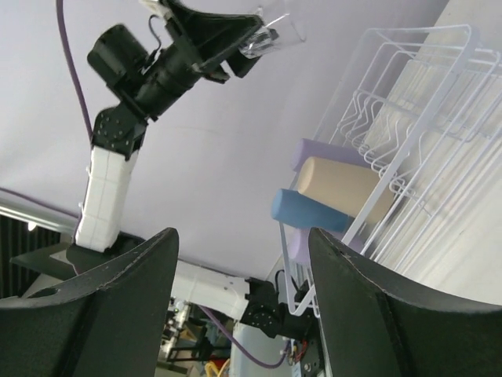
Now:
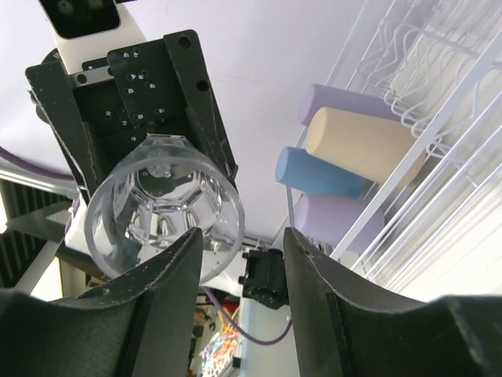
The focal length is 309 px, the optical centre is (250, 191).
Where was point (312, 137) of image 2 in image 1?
[302, 180]
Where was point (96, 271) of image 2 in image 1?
hidden
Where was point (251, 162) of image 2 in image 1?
[246, 206]
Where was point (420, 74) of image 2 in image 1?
[387, 133]
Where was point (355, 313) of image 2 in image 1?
on the gripper
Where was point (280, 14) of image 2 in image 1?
[274, 83]
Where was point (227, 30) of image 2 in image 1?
[230, 94]
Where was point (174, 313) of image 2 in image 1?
on the gripper
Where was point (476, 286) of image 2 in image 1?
hidden
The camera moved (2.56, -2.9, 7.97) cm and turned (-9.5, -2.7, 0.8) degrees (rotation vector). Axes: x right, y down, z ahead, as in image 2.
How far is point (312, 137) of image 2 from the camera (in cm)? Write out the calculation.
Same point in image 1: (302, 180)
Lens distortion: small
Without the rotation = (302, 180) rotated by (9.5, 2.7, -0.8) degrees = (318, 127)
Parallax in y = 127 - 137 = -10 px
Pixels from centre = 127 - 191 = -64 px
Depth = (focal length · move down - pixels from centre · move ahead) / parallax = (309 · (-2.9) - (-64) · 7.97) / (-10) = (-896.1 - (-510.08)) / (-10) = -386.02 / (-10) = 38.6 cm
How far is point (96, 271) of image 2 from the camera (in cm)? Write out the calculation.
Same point in image 1: hidden, so can't triangulate
Depth ≈ 49.2 cm
